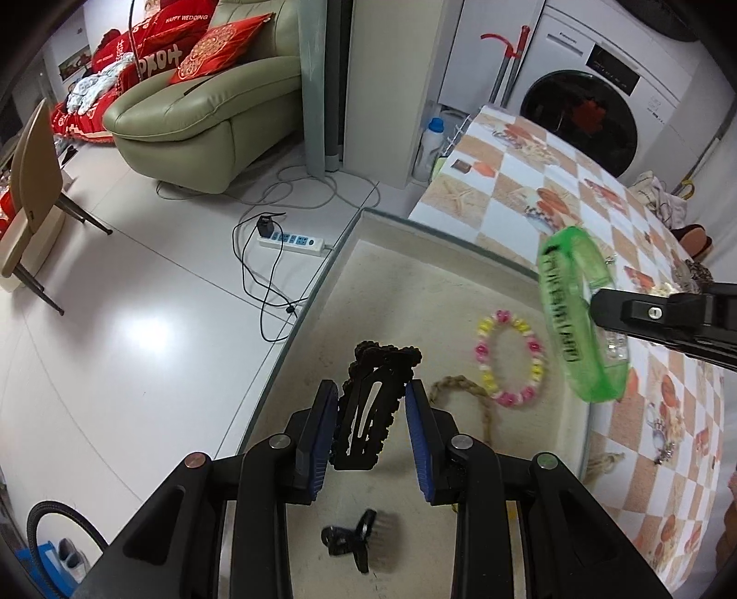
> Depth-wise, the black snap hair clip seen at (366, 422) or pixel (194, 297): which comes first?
black snap hair clip seen at (366, 422)
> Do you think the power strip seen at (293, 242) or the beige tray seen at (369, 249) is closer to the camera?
beige tray
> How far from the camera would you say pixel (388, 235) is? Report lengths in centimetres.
21.7
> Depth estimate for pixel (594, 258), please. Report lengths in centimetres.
10.6
